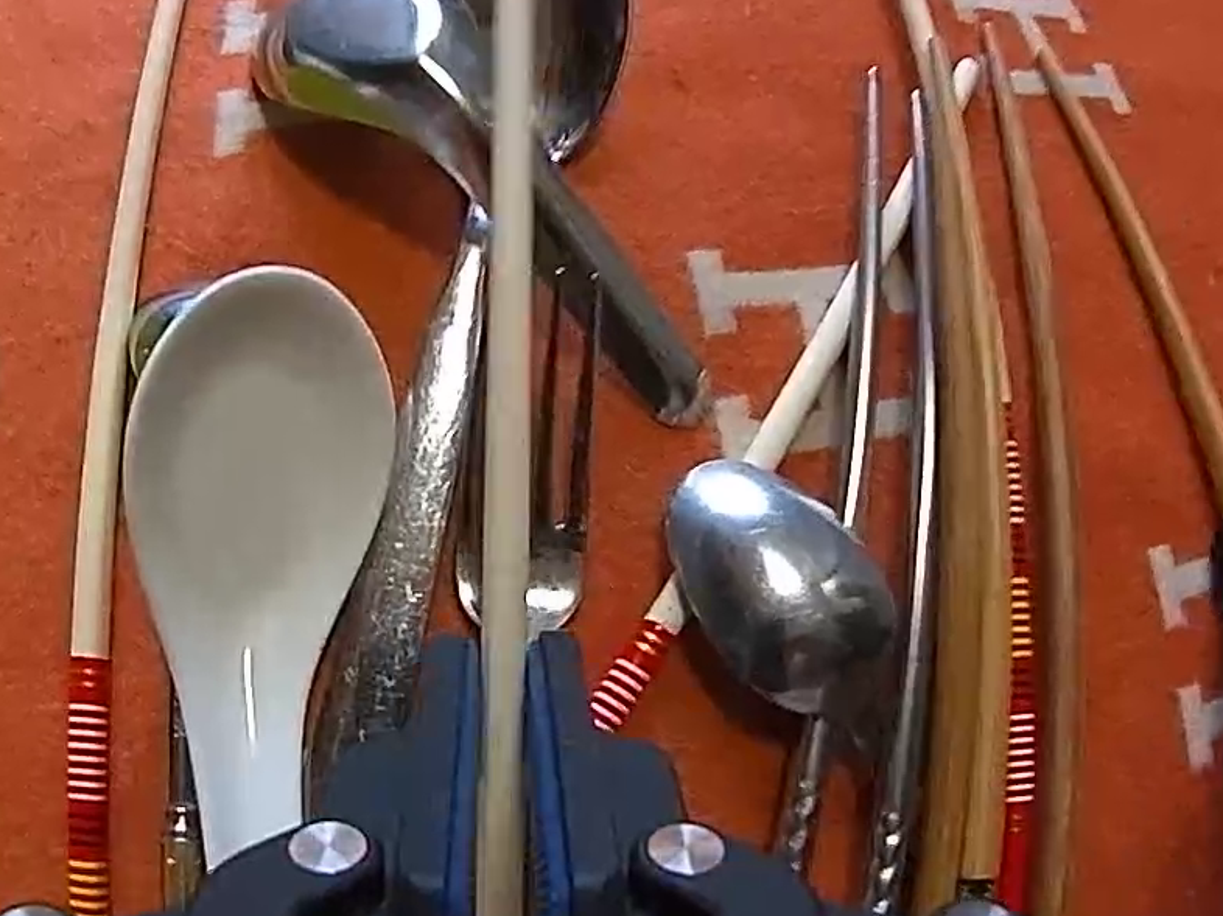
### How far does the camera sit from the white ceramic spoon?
About 14.0 cm

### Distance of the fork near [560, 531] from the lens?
About 15.0 cm

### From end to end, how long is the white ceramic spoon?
About 7.2 cm

